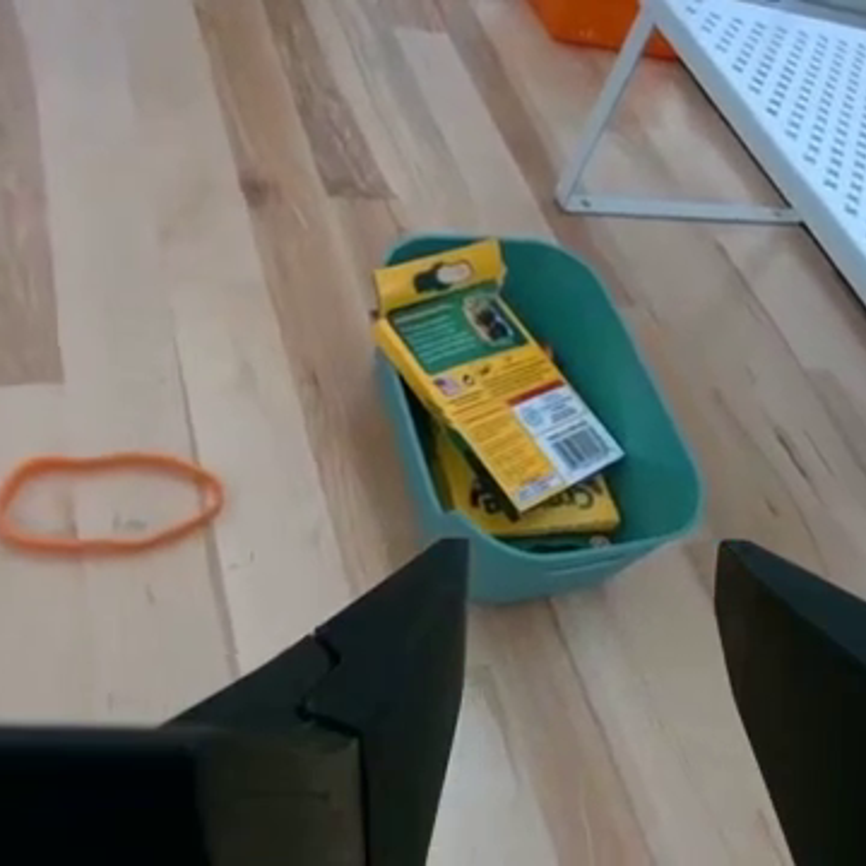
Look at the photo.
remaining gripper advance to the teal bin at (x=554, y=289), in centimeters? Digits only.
27.2
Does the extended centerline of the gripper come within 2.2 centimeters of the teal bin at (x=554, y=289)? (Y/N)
Y
